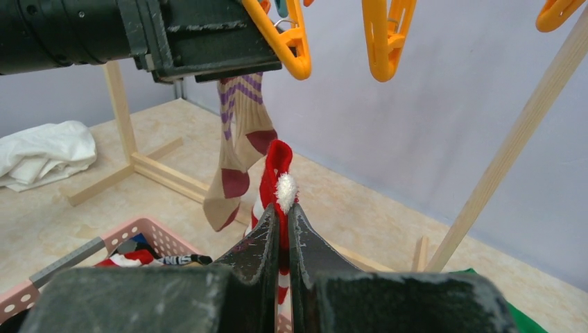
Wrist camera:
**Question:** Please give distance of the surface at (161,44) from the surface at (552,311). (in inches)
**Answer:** 26.6 inches

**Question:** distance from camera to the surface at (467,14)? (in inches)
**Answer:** 19.2 inches

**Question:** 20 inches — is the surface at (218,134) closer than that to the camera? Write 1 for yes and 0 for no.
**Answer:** 0

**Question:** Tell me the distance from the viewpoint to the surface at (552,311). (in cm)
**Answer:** 49.5 centimeters

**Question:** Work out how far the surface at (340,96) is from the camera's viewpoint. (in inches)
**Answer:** 26.6 inches

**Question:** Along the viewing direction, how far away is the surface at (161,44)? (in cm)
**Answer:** 16.6 centimeters

